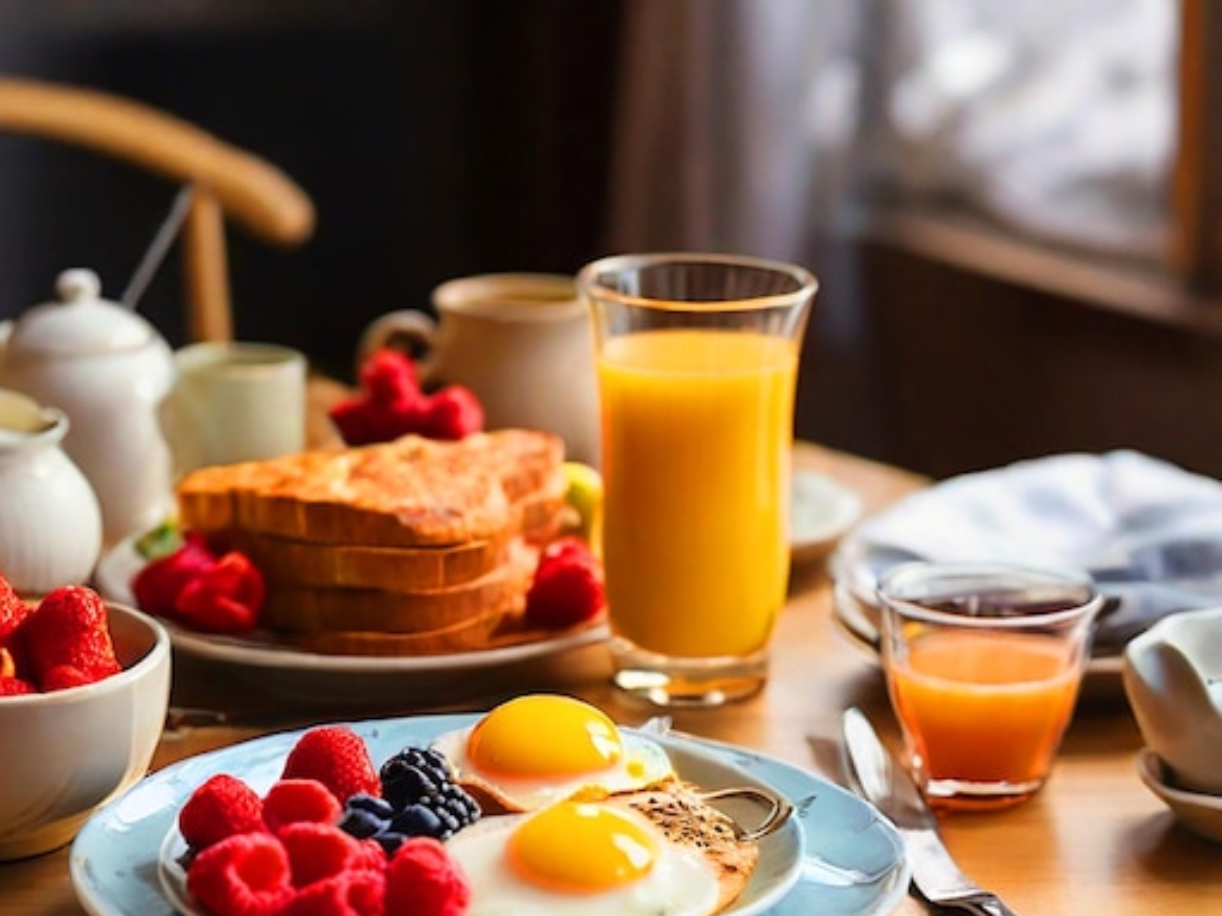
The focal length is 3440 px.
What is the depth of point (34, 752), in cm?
111.6
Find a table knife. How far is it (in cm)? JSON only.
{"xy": [974, 898], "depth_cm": 109.9}
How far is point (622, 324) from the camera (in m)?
1.296
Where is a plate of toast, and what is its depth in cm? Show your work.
Position in the image: (383, 558)
Edges: (96, 577), (565, 524)
Span in pixels = sqrt((565 - 96)^2 + (577 - 524)^2) = 472 px
Actual span: about 18.1 cm
Distance from the camera = focal length * actual span / span in pixels = 3440 * 18.1 / 472 = 131.9 cm
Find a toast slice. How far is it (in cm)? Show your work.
Position in the image: (383, 491)
Edges: (178, 505), (560, 477)
Span in pixels = sqrt((560 - 178)^2 + (505 - 477)^2) = 383 px
Actual span: about 14.9 cm
Distance from the camera = focal length * actual span / span in pixels = 3440 * 14.9 / 383 = 133.8 cm
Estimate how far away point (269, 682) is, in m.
1.305
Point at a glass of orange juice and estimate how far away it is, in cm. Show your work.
Position in the image: (694, 465)
Edges: (694, 704), (699, 254)
Span in pixels = sqrt((699 - 694)^2 + (704 - 254)^2) = 450 px
Actual span: about 17.0 cm
Distance from the camera = focal length * actual span / span in pixels = 3440 * 17.0 / 450 = 130.0 cm
